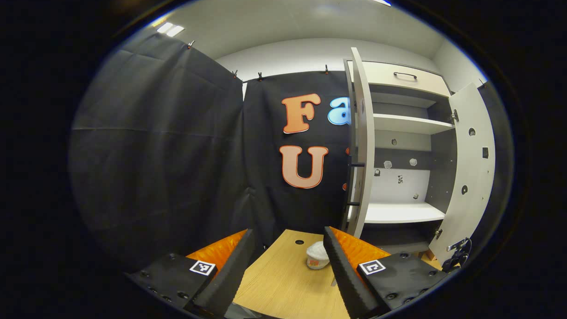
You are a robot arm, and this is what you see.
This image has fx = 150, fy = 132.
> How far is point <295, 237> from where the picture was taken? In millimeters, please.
880 millimeters
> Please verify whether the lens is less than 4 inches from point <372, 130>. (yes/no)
no
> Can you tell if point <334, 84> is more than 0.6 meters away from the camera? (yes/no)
yes
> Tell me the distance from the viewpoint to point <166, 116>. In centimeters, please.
48.1 centimeters
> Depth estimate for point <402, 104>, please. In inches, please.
22.3 inches
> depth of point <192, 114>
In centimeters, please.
63.4 centimeters
